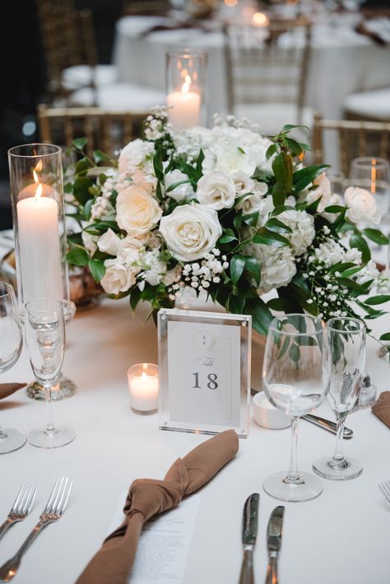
- At what distance from the camera does the glass hurricane candle holder at [40, 235] appear in centimeters? Tell me briefly.
- Estimated at 156cm.
- Depth reading at the white pillar candle at [39, 246] in centimeters? Answer in a sentence.
- Its depth is about 156cm.
- Give me the range from the camera to pixel [141, 158]. (Unit: centimeters) Answer in a sentence.
- Its depth is about 156cm.
- Checking: how far is the lit votive candle at [143, 388] from my camera right now in centimeters? Tell me briefly.
- Maybe 148cm.
- Straight-line distance, the glass hurricane candle holder at [40, 235] to pixel [141, 158] in centimeters? Tell me briefly.
- 17cm
- How far does the lit votive candle at [143, 388] sit from the wine glass at [295, 391] in centimeters? Answer in a sentence.
- They're about 26cm apart.
- Report the depth value at the white table number card. (Unit: centimeters) Tell me briefly.
- About 143cm from the camera.
- quick q: the wine glass at [295, 391] under 50cm from the cam?
- No.
